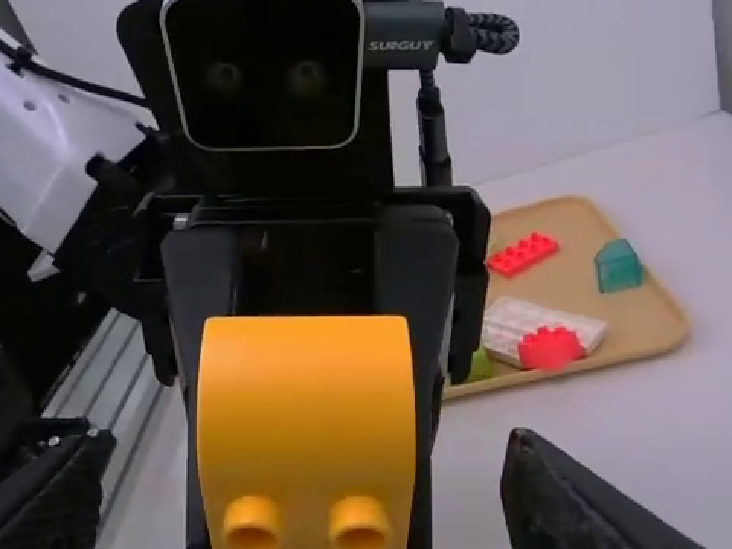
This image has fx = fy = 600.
**Question:** Should the gripper go up or down in the onboard camera view so it's aimed squarely at the yellow block @ (304, 395)?
**Answer:** Up

